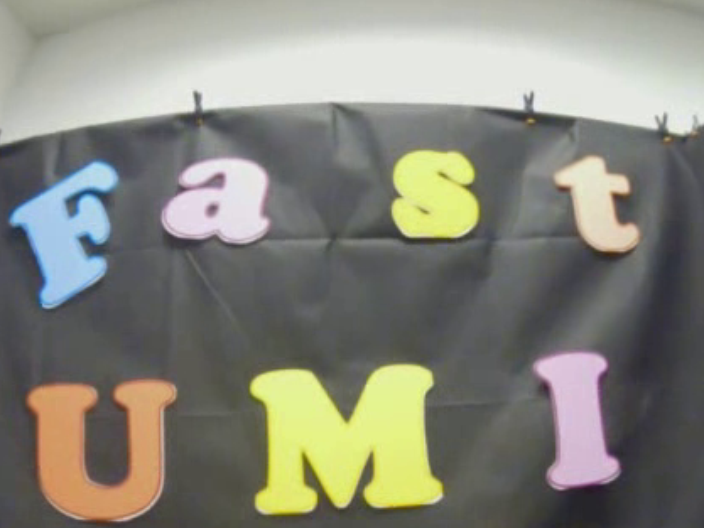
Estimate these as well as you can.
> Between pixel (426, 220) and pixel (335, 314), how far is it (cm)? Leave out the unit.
30.7
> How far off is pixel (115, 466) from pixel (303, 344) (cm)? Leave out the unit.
45.3
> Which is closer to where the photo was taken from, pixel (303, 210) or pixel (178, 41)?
pixel (303, 210)
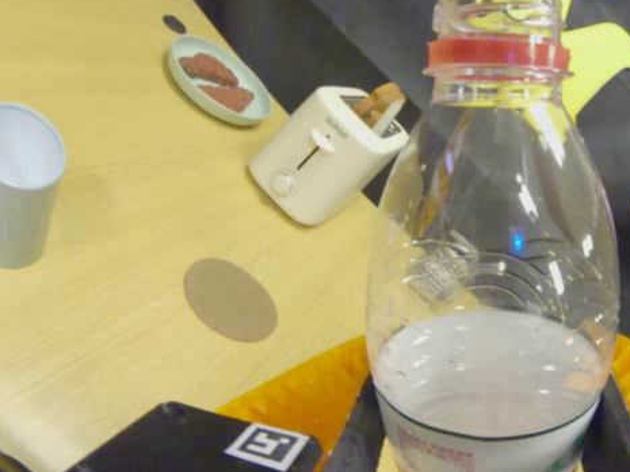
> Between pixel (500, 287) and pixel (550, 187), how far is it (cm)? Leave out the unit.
2.4
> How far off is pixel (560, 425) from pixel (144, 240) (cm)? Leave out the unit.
37.0
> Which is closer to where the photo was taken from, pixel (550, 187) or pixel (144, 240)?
pixel (550, 187)
